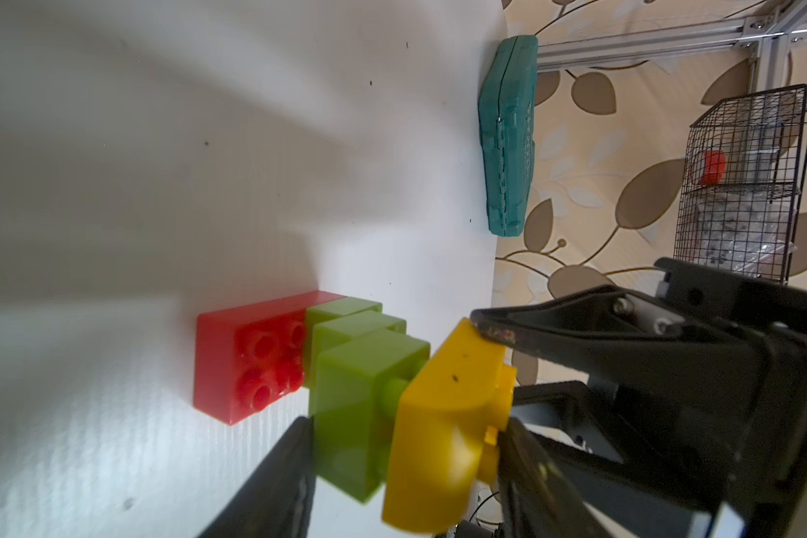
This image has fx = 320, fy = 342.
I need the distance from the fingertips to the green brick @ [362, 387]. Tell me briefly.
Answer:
It's 2.6 cm.
